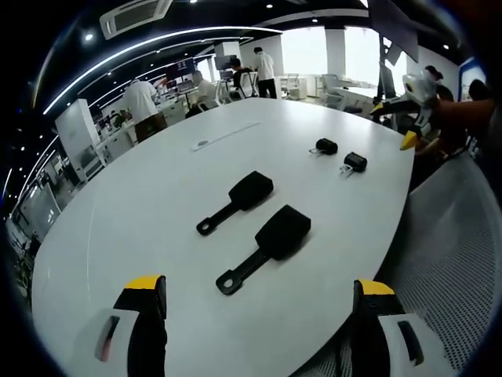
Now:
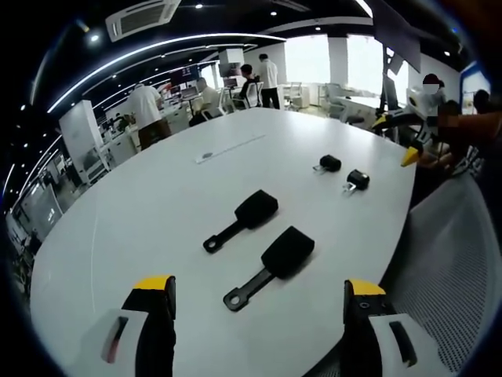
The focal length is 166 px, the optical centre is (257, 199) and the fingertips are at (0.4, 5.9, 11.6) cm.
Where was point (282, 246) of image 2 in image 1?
[277, 226]
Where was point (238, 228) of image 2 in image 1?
[232, 209]
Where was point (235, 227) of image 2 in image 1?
[229, 209]
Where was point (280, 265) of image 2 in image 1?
[275, 246]
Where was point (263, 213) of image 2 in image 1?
[258, 194]
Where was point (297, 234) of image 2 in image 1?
[293, 213]
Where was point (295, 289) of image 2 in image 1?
[292, 270]
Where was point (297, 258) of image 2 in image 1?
[293, 238]
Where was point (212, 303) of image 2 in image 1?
[205, 286]
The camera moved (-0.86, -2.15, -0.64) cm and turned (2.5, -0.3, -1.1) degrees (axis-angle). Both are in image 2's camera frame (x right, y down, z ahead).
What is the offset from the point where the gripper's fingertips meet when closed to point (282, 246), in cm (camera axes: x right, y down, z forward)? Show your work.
Match in image 1: (277, 226)
Lens distortion: too large to triangulate
Depth by eye: about 23.0 cm
Right of the camera: about 3.5 cm
Down from the camera: about 6.8 cm
Offset = (right, down, depth) - fingertips = (3.5, 6.8, 23.0) - (0.4, 5.9, 11.6) = (3.1, 0.9, 11.4) cm
If I closed now, would that point be between the fingertips? no
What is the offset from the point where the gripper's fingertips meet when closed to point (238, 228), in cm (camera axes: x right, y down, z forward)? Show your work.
Match in image 1: (232, 209)
Lens distortion: small
Without the rotation = (232, 209) rotated by (-2.5, 0.3, 1.1) degrees = (233, 216)
Shift in y = 216 - 228 = -12 px
Pixels from centre = 216 - 199 = 17 px
Depth = (focal length * move down - pixels from centre * move ahead) / shift = (166 * (-2.15) - 17 * (-0.64)) / (-12) = (-356.9 - (-10.88)) / (-12) = -346.02 / (-12) = 28.8 cm
Right of the camera = (x - centre x) * depth / focal length = (238 - 257) * 28.8 / 166 = -3.3 cm
Down from the camera = (y - centre y) * depth / focal length = (228 - 199) * 28.8 / 166 = 5.0 cm
Offset = (right, down, depth) - fingertips = (-3.3, 5.0, 28.8) - (0.4, 5.9, 11.6) = (-3.7, -0.9, 17.2) cm
If I closed now, would that point be between the fingertips? no
